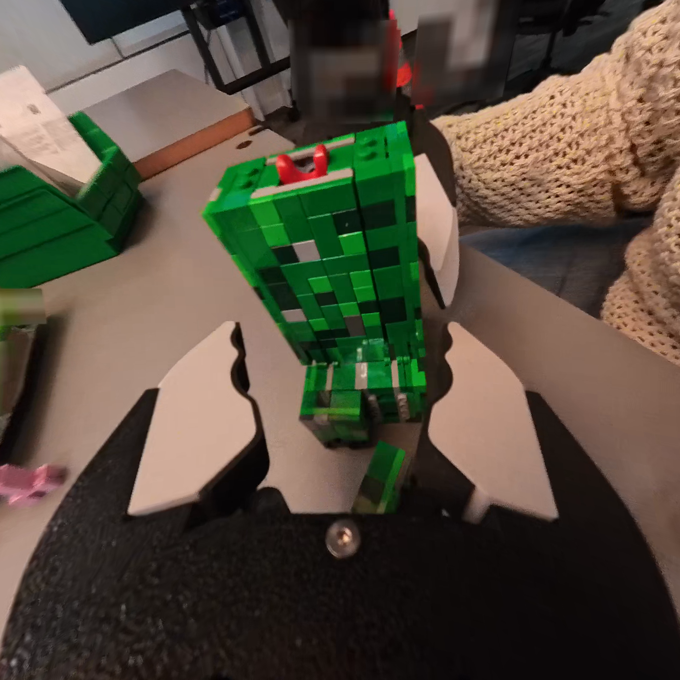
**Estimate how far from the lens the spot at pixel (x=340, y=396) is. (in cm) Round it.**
approx. 15 centimetres

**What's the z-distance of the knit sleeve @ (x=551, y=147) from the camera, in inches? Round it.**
approx. 10 inches

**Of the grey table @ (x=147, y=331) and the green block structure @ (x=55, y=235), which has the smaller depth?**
the grey table

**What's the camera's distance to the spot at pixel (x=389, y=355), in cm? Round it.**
approx. 15 centimetres

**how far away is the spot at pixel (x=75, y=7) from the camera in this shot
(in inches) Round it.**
approx. 63 inches

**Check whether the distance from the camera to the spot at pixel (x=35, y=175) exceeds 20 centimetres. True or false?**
true

